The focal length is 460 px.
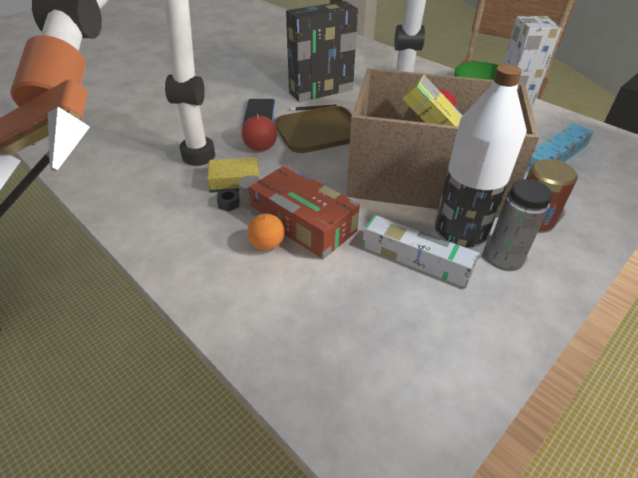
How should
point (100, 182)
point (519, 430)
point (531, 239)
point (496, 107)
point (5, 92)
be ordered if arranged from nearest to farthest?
point (519, 430) < point (496, 107) < point (531, 239) < point (100, 182) < point (5, 92)

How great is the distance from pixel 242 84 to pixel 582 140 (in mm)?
833

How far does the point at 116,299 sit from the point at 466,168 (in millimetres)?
1597

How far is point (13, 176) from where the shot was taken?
2422 mm

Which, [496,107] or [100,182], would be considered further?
[100,182]

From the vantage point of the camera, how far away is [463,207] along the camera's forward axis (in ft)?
2.240

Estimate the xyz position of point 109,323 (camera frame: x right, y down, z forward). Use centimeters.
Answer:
(-79.6, 32.3, 174.8)

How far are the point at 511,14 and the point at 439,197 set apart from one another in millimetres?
1824

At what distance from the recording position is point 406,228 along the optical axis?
2.482 ft

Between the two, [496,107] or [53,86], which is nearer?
[53,86]

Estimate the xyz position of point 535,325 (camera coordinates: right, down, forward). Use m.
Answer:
(0.317, 0.127, 0.673)

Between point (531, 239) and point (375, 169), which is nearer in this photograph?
point (531, 239)

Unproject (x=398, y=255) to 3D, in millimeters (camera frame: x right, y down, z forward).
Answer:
(130, 27, 754)

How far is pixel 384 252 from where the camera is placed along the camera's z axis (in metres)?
0.765

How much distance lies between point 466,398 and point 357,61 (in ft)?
3.446

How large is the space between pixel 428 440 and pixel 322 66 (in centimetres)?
88.8

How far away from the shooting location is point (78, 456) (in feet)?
4.582

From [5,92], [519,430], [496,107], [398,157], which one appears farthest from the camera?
[5,92]

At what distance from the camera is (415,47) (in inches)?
42.94

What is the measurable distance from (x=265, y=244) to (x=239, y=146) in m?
0.351

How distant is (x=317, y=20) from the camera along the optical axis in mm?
1046

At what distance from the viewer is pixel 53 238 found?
2083 millimetres

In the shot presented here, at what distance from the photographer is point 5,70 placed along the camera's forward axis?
4.210ft
